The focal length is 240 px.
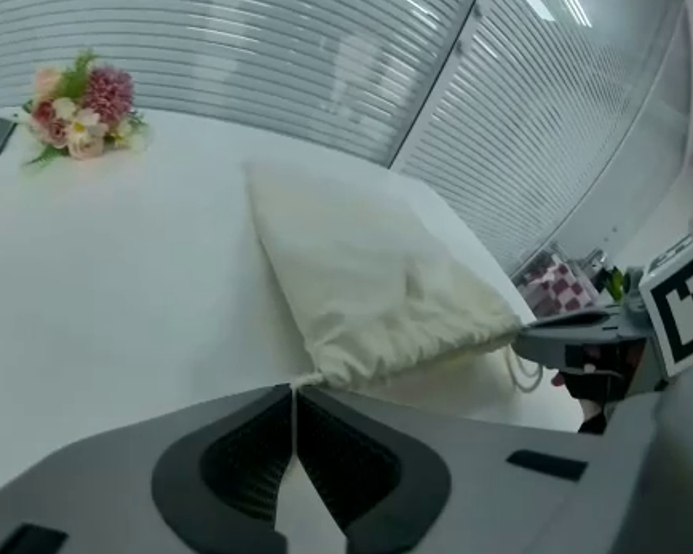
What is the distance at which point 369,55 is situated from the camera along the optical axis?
36.3cm

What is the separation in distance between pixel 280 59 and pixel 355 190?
0.922 feet

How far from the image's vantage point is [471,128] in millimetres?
551

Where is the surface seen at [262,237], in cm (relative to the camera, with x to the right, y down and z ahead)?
(-7.3, -3.5, 19.9)

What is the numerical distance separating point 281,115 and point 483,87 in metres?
0.484

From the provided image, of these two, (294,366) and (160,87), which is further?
(160,87)

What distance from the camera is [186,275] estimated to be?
0.140 metres

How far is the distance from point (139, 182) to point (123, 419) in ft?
0.697

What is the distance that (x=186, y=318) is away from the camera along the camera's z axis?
123 millimetres

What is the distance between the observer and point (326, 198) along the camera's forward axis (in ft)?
0.960

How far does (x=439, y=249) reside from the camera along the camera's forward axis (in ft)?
1.074

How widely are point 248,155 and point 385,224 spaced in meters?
0.214

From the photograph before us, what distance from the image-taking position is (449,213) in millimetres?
540

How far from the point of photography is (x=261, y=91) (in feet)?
1.160

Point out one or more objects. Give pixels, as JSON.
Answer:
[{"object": "drawstring", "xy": [307, 380]}]

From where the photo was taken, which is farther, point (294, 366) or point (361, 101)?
point (361, 101)

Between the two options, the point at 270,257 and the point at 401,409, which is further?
the point at 270,257

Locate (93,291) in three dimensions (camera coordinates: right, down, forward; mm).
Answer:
(-152, 11, 97)
